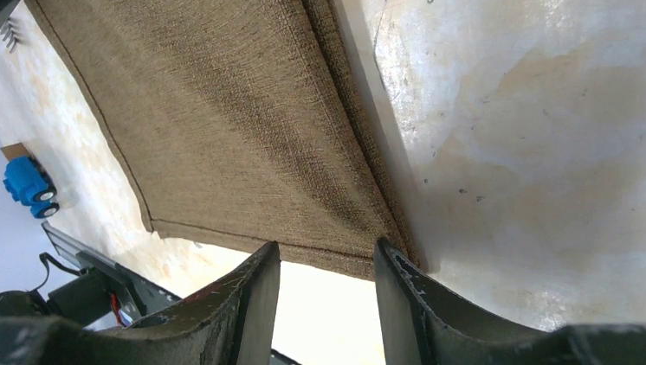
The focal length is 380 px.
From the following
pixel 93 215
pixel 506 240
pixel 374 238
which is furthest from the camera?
pixel 93 215

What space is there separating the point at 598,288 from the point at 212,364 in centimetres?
10.3

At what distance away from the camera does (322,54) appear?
12.8 centimetres

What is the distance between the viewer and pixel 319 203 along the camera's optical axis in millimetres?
158

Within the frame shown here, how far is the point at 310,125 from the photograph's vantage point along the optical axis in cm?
14.1

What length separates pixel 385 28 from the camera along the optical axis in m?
0.111

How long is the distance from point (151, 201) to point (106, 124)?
6.5 cm

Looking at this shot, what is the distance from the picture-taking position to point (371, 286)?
167 millimetres

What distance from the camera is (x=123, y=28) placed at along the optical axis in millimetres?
202

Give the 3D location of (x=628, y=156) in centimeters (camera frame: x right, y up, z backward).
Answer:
(7.2, 0.6, -8.4)

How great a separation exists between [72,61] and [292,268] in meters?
0.218

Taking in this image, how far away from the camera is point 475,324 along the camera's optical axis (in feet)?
0.223

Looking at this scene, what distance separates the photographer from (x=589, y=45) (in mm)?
81

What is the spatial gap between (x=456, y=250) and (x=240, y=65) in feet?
0.359

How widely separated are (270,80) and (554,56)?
95 millimetres

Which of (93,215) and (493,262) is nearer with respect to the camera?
(493,262)

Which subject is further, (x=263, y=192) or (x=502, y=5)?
(x=263, y=192)

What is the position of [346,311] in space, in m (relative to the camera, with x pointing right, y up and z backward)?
(0.012, -0.066, -0.187)

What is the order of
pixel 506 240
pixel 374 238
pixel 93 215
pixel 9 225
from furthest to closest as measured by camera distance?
pixel 9 225 → pixel 93 215 → pixel 374 238 → pixel 506 240

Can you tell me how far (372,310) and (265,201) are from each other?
0.074 metres

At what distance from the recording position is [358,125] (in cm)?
13.0

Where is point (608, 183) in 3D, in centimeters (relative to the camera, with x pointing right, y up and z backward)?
(7.1, 0.0, -8.9)

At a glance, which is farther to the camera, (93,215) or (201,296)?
(93,215)
